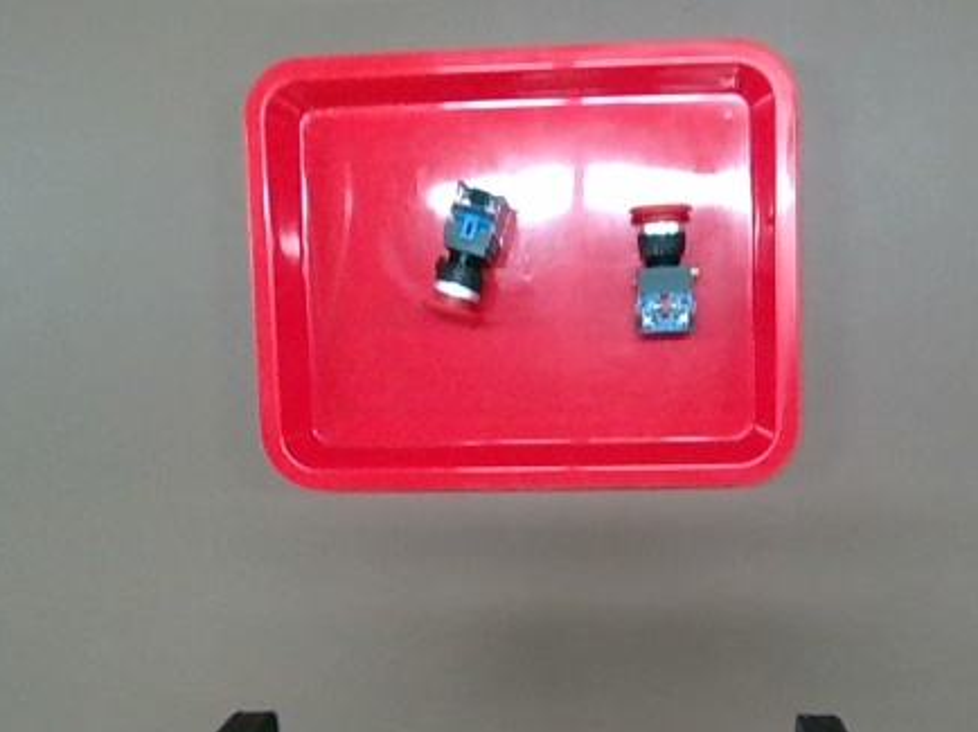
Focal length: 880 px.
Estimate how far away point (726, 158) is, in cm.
54.0
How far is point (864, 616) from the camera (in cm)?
56.1
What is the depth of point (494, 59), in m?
0.513
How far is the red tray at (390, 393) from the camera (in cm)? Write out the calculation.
True size ~ 33.1 cm
Edges: (253, 270), (796, 262)
Apparent size = sqrt((796 - 253)**2 + (270 - 262)**2) = 543 px
Distance from the camera = focal length * true size / apparent size = 880 * 33.1 / 543 = 53.6 cm
